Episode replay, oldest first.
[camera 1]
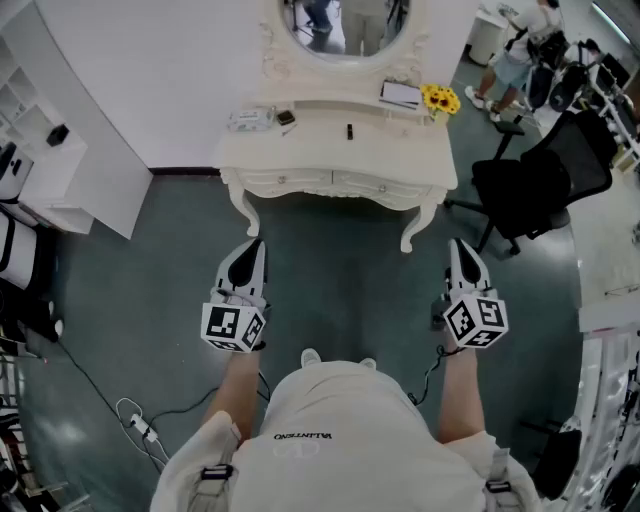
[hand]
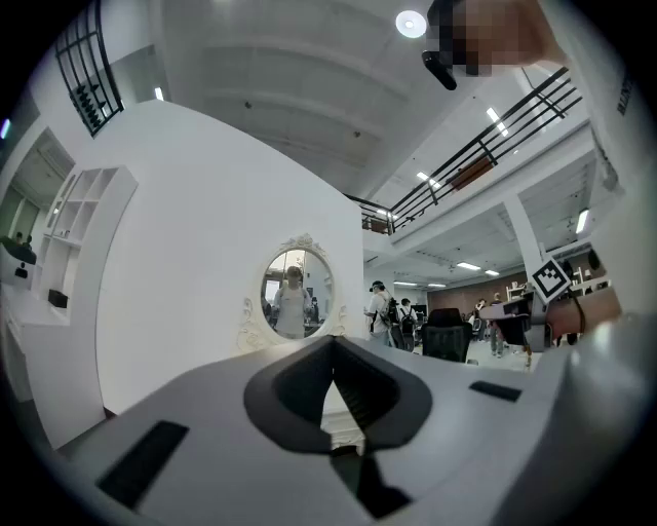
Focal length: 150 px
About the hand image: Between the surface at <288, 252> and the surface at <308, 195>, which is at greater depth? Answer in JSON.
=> {"estimate": "surface at <308, 195>"}
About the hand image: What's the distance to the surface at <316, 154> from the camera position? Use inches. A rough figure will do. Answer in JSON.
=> {"estimate_in": 167}
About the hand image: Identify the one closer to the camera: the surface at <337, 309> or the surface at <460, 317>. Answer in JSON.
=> {"estimate": "surface at <337, 309>"}
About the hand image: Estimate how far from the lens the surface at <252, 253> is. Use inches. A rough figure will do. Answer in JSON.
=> {"estimate_in": 35}
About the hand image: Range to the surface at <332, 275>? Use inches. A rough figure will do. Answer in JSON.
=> {"estimate_in": 41}
